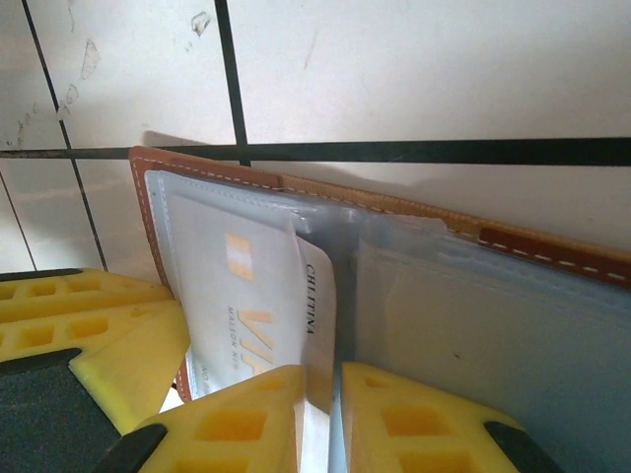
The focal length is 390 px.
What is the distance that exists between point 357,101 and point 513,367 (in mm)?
56

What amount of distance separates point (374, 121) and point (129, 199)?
10.1 centimetres

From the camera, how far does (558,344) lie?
62 millimetres

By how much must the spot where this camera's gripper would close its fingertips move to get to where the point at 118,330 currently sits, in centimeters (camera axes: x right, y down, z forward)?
(-5.6, -1.0, 1.4)

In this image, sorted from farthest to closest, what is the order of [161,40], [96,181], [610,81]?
[96,181] > [161,40] > [610,81]

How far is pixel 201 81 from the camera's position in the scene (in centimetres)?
9.7

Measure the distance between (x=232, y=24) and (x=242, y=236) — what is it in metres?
0.048

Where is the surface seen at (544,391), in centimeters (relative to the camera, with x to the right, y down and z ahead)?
(3.9, 2.6, 6.6)

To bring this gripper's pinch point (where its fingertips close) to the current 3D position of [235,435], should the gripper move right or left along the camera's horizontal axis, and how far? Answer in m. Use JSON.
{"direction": "left", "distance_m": 0.017}

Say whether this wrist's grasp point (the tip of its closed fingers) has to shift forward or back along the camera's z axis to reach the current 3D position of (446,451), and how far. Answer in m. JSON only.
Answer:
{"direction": "back", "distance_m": 0.036}

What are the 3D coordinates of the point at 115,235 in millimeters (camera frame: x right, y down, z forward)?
(-79, -2, 154)

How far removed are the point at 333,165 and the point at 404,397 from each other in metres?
0.047

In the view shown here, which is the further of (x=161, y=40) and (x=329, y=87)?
(x=161, y=40)

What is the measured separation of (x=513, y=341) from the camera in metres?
0.067

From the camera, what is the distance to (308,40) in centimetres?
7.5

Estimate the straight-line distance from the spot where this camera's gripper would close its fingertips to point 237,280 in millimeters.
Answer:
34

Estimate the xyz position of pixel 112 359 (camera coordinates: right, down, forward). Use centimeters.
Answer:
(-5.3, 3.1, 10.1)

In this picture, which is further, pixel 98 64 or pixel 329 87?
pixel 98 64

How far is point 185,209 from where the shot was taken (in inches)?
4.25

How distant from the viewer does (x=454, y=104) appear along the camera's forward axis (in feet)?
0.208

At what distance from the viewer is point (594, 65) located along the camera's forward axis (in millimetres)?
51

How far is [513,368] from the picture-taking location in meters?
0.068

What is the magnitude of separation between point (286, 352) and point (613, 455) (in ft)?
0.218

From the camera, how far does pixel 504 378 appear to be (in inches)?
2.73

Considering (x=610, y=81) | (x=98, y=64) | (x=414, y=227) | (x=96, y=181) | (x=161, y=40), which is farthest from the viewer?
(x=96, y=181)

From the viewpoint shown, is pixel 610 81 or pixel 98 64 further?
pixel 98 64

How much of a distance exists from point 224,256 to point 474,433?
70mm
